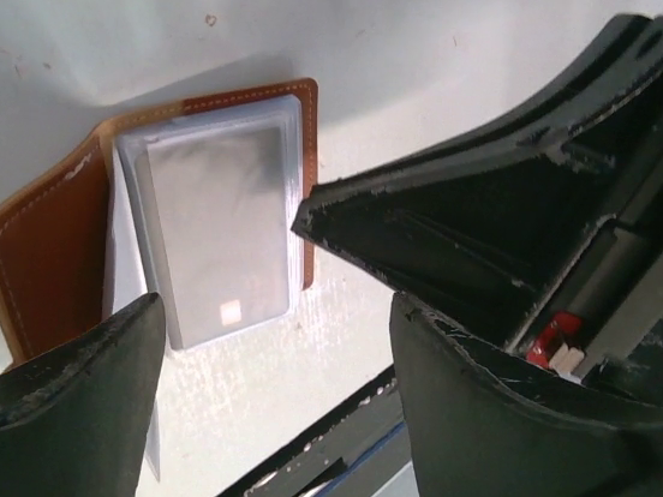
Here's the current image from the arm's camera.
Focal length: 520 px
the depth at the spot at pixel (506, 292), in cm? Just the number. 16.6
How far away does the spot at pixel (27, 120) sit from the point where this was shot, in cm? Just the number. 14.6
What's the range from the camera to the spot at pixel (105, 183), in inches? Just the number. 6.7
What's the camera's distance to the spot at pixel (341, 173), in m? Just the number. 0.252
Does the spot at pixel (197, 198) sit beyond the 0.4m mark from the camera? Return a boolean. False
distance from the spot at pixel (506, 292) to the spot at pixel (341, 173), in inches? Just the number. 4.4
